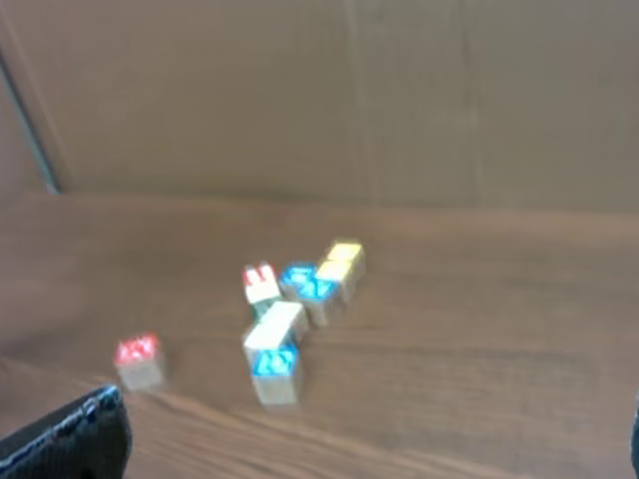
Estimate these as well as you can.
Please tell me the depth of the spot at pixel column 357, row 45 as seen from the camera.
625 millimeters

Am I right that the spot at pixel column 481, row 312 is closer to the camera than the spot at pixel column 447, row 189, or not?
yes

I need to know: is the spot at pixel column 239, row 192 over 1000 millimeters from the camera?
no

